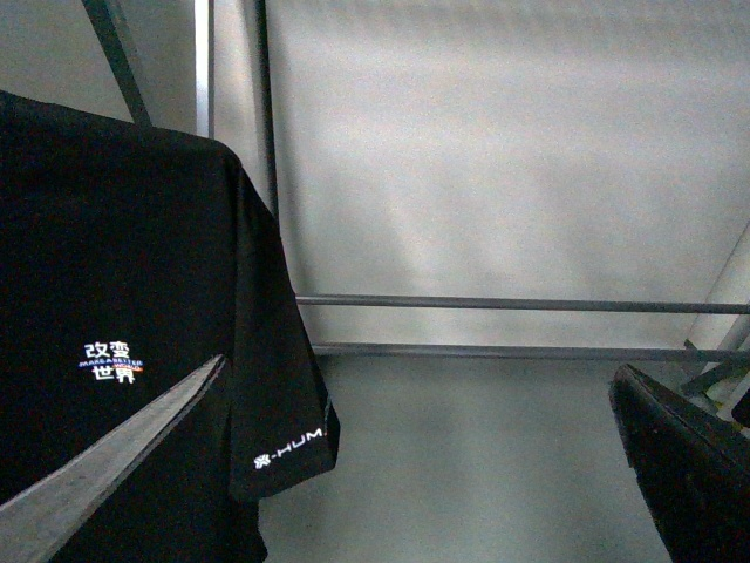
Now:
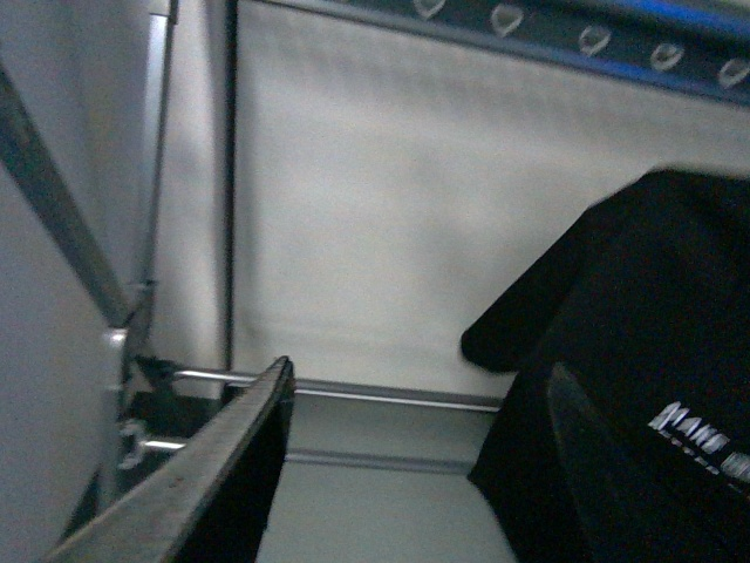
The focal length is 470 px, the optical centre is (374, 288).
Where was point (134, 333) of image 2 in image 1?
hidden
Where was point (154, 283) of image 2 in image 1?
hidden
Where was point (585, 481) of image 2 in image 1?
on the gripper
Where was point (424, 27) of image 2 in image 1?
out of view
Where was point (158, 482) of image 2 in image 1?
on the gripper
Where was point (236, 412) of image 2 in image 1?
on the gripper
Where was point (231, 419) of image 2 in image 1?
on the gripper
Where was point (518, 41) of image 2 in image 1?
out of view
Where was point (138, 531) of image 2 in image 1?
on the gripper
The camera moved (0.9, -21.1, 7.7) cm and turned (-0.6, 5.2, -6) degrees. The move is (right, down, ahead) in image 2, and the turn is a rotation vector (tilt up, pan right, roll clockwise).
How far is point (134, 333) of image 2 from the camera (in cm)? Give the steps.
Match in image 1: hidden, so can't triangulate
Depth ≈ 79.2 cm
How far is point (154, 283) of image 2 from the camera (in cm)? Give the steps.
Match in image 1: hidden, so can't triangulate
Depth ≈ 86.1 cm
